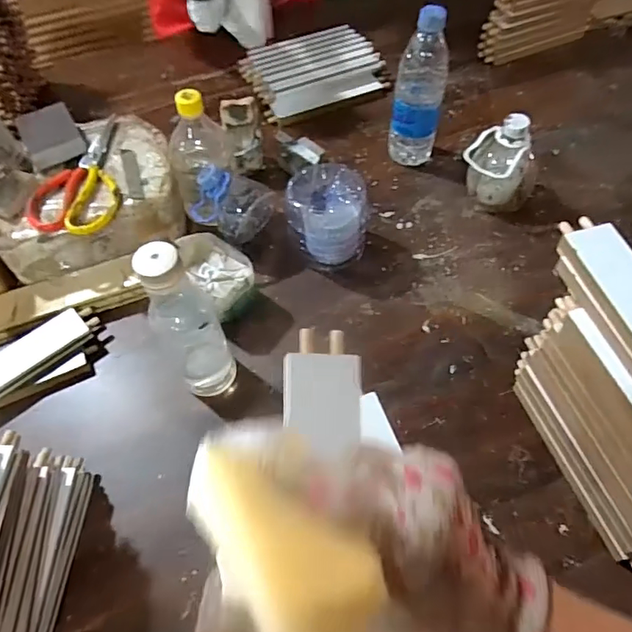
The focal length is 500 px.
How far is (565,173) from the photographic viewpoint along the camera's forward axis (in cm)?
77.2

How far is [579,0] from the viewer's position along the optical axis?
87.4cm

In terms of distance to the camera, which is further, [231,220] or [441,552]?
[231,220]

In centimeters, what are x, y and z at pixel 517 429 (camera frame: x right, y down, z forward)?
(21.6, 12.2, 53.4)

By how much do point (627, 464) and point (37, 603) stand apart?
0.52m

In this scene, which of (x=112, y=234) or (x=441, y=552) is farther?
(x=112, y=234)

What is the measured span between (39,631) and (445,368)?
0.47 metres

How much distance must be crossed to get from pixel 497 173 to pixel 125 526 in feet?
2.04

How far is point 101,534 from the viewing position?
49.7 centimetres

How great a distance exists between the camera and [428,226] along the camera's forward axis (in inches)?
27.99

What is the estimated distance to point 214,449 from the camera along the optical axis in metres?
0.24

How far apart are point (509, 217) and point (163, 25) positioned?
0.83 m

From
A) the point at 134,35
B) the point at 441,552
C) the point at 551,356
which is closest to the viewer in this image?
the point at 441,552

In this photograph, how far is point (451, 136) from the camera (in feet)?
2.66

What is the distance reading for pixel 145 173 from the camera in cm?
65.1

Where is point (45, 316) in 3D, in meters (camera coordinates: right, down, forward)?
(-0.336, 0.001, 0.624)

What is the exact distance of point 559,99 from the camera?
0.85 meters

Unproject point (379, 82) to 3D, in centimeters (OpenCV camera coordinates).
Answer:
(10.8, -39.7, 87.6)

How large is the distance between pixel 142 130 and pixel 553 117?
0.63m

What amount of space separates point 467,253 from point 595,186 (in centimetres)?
25.4

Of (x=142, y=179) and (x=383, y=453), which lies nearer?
(x=383, y=453)

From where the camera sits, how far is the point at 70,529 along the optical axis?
48.3 centimetres

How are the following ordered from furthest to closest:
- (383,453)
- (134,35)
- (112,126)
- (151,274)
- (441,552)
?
1. (134,35)
2. (112,126)
3. (151,274)
4. (383,453)
5. (441,552)
